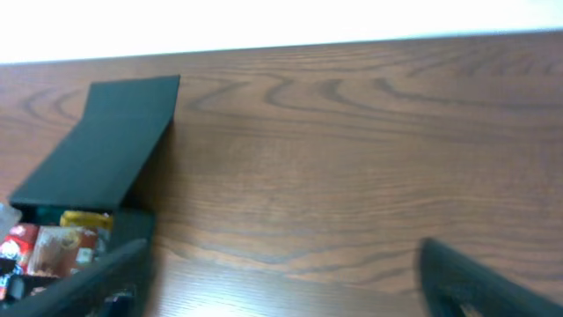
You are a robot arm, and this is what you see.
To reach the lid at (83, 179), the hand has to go left.
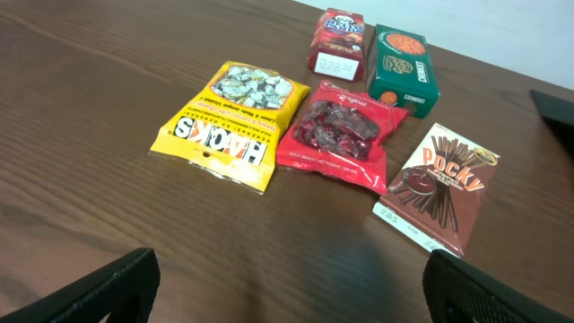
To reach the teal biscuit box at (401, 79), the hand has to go right.
